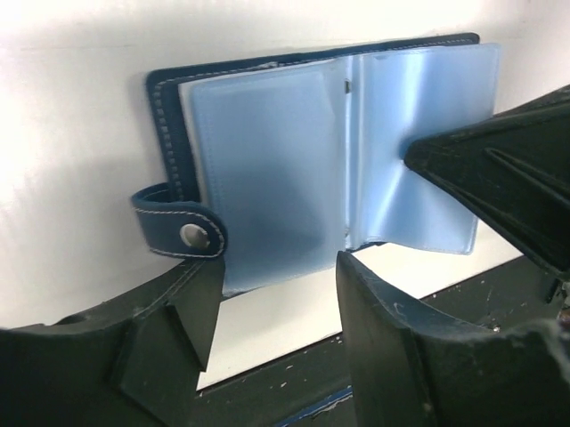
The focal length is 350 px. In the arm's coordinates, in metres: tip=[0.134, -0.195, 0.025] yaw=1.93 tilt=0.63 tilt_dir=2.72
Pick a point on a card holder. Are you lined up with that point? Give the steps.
Card holder: at (283, 147)
Where the gripper would land if lowered vertically: (271, 247)
Gap right in the image: about 0.006 m
Gap up in the image: about 0.045 m
Image right, in the arm's axes = (cos(yaw), sin(yaw)) = (cos(1.93), sin(1.93)) = (-0.352, 0.936)
Image up, in the arm's axes = (-sin(yaw), cos(yaw)) = (-0.936, -0.352)
Move = gap right * image right + gap up * image up = 0.006 * (-0.352, 0.936) + 0.045 * (-0.936, -0.352) = (-0.044, -0.010) m
Target = tip + move = (0.134, -0.195) + (-0.044, -0.010) = (0.090, -0.205) m
Length of the move = sqrt((-0.044)^2 + (-0.010)^2) = 0.045 m
Lined up (within 0.02 m)? 0.045 >= 0.02, so no
